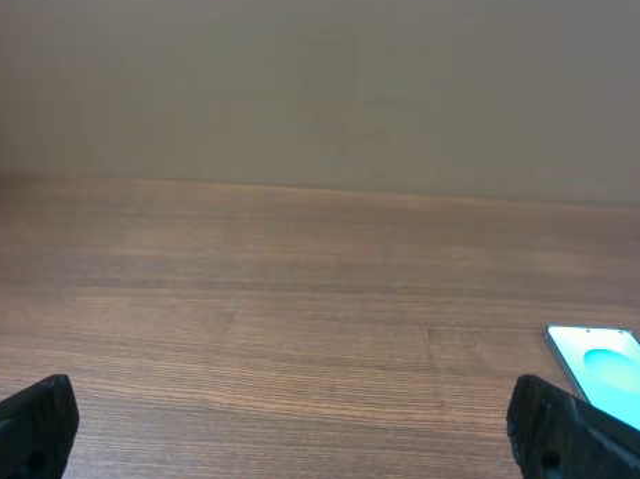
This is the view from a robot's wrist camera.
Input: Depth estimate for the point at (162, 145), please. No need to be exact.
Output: 621 mm
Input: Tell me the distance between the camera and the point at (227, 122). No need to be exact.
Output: 602 mm
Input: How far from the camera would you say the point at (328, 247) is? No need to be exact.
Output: 496 mm
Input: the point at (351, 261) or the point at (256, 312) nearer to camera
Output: the point at (256, 312)
